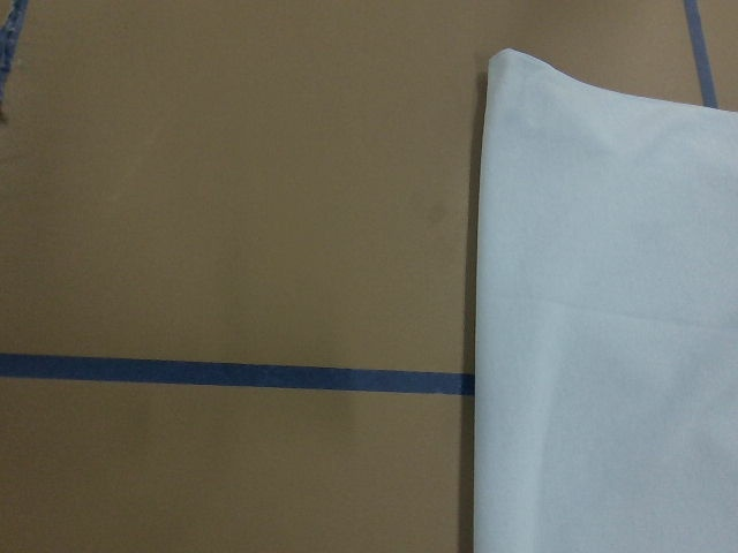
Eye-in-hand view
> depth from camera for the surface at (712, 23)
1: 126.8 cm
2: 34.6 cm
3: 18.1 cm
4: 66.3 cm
2
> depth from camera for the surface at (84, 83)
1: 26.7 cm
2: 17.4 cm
1
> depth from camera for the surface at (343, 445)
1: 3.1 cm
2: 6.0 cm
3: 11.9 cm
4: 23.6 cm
4
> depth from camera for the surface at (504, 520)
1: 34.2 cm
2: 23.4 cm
2
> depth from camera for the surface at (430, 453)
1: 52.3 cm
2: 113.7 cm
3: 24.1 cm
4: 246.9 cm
3
